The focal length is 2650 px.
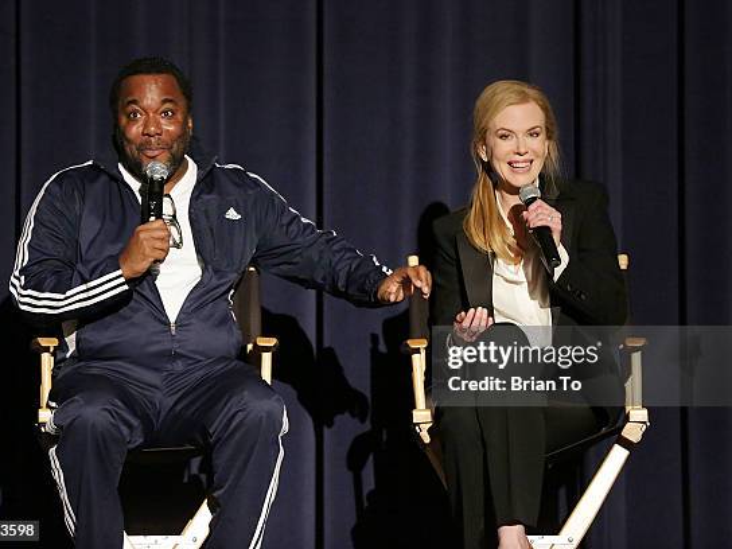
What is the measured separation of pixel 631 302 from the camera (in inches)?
293

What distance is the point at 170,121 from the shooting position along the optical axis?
6085 millimetres

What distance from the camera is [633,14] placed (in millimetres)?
7526

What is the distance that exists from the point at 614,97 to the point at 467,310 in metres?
1.46

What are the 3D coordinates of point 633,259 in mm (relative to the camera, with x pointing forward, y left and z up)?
(7463, -751, 44)

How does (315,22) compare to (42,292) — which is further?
(315,22)

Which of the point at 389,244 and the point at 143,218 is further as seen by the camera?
the point at 389,244

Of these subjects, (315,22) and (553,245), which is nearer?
(553,245)

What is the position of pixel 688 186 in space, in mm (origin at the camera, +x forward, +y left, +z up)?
(7413, -900, 246)

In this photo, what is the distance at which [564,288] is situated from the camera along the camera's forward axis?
585cm

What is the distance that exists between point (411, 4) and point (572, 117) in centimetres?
56

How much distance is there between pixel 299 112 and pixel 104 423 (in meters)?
2.28

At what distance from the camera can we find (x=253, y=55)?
7.49 m

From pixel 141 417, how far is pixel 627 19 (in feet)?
8.05

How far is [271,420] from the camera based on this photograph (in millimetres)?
5484

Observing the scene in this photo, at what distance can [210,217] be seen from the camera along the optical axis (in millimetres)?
6202

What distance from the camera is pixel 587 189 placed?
20.4ft

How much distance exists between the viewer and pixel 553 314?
6.16m

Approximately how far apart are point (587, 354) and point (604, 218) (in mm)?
352

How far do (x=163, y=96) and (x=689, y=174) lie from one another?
1.92m

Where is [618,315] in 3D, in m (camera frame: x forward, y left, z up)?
(5.96, -0.57, -0.09)
